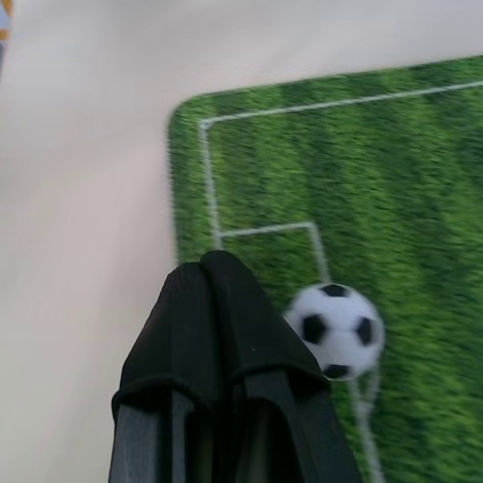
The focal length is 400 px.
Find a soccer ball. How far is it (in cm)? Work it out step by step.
Location: (336, 321)
Endpoints: (311, 285), (369, 369)
Span in pixels = √((369 - 311)² + (369 - 285)²) = 102 px
True span ≈ 2.4 cm
Distance from the camera = focal length · true span / span in pixels = 400 · 2.4 / 102 = 9.4 cm
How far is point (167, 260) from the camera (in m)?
0.125
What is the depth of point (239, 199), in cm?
13.2
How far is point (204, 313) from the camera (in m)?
0.071
